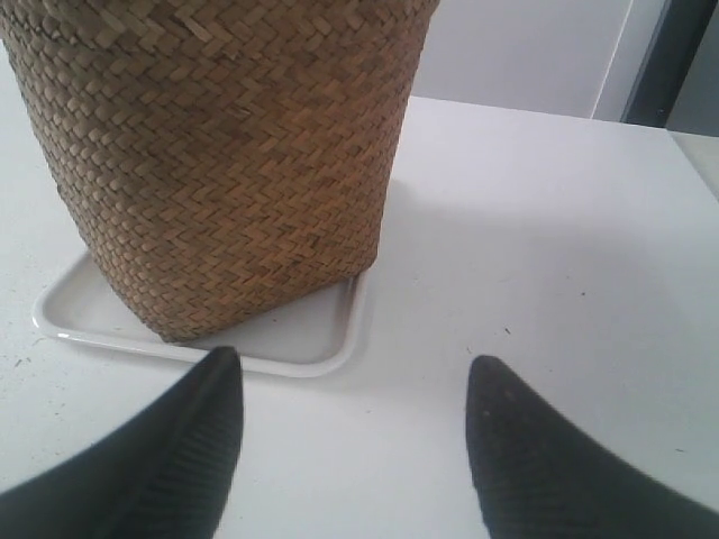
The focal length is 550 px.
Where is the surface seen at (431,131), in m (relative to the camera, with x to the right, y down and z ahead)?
(0.079, -0.122, 0.594)

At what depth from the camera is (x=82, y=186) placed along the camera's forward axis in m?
0.258

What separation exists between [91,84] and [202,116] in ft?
0.136

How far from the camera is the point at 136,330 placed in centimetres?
33.6

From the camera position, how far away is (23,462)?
0.863 ft

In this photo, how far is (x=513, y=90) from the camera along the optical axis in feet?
3.247

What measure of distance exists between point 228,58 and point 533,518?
0.589 ft

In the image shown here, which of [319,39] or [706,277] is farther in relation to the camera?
[706,277]

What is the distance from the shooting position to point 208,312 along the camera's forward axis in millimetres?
305

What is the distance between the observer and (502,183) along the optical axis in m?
0.507

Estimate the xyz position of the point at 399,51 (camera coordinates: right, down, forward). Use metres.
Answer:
(0.018, -0.086, 0.246)

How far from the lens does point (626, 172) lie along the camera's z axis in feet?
1.750

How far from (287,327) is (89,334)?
0.114 meters

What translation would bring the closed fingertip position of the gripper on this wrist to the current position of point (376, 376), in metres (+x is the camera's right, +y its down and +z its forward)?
(0.011, 0.044, 0.200)

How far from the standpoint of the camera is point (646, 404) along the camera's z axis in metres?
0.315

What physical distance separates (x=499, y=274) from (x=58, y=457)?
0.291m

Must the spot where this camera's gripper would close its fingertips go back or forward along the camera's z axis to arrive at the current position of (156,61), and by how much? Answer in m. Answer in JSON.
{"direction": "forward", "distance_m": 0.081}

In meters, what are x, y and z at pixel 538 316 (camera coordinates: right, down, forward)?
(0.120, 0.047, 0.369)

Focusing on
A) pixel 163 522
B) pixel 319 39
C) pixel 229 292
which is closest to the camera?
pixel 163 522

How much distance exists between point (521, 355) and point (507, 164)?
250mm

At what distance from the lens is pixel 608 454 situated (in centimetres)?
7.9

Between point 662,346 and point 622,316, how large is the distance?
0.030 meters

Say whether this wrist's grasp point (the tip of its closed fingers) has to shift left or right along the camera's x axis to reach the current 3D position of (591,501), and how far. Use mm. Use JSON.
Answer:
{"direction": "right", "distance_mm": 29}

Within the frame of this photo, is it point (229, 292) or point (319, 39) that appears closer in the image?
point (319, 39)

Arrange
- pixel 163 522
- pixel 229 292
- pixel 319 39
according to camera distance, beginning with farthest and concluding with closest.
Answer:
pixel 229 292, pixel 319 39, pixel 163 522

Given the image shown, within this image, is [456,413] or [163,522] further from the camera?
[456,413]

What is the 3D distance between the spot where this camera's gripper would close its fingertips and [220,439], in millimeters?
36
